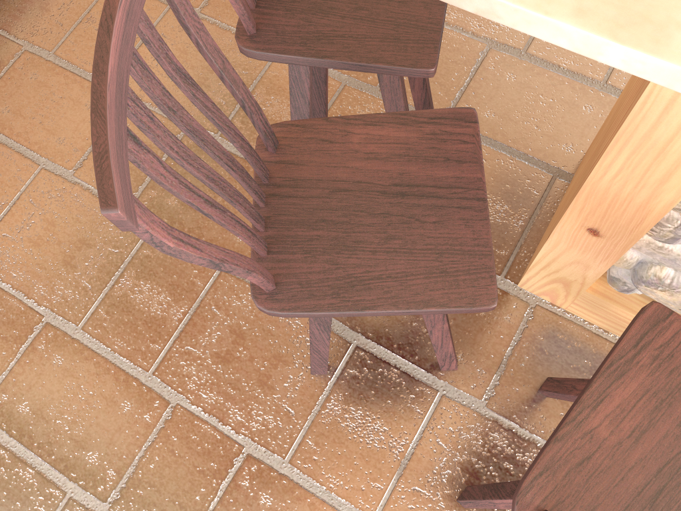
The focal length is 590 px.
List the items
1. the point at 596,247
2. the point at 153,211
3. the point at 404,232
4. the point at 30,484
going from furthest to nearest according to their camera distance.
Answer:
the point at 153,211 > the point at 30,484 > the point at 596,247 > the point at 404,232

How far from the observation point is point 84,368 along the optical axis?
1.90 meters

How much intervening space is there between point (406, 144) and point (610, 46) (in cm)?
47

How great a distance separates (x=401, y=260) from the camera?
1.02 metres

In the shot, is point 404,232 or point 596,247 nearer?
point 404,232

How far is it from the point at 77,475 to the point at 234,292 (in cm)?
72

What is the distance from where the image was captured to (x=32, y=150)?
220cm

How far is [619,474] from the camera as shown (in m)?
0.88

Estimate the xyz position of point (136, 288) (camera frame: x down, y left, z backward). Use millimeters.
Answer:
(110, 683, -1976)

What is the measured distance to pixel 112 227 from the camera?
6.76 feet

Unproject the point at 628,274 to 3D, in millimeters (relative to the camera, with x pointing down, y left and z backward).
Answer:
(50, -762, -1558)

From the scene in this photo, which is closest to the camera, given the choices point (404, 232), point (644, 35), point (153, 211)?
point (644, 35)

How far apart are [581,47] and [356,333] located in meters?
1.28

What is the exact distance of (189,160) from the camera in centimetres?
83

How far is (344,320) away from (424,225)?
2.90ft

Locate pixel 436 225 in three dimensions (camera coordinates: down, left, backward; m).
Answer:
(-0.05, -0.17, -1.04)

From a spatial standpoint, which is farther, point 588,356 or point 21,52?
point 21,52

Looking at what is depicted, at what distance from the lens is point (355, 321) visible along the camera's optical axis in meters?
1.87

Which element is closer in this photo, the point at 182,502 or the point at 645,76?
the point at 645,76

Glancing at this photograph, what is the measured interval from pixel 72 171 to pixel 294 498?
4.56 ft

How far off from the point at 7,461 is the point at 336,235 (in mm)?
1445

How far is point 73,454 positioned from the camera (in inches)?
71.2

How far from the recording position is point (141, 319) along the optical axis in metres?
1.94
